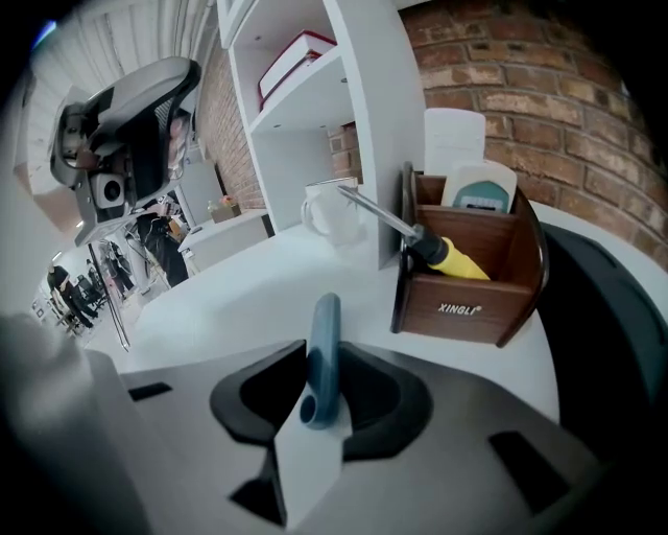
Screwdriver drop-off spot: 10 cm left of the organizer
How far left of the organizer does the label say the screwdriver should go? 10 cm
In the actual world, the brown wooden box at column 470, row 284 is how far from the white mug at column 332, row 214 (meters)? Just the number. 0.174
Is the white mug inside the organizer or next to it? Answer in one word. Next
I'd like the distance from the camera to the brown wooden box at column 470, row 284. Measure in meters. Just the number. 0.073
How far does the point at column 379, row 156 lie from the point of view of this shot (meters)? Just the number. 0.132
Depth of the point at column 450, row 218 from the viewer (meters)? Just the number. 0.096
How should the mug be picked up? Gently, by its handle or rim
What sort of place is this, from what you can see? It looks like an indoor workspace with white furniture and a brick-patterned wall.
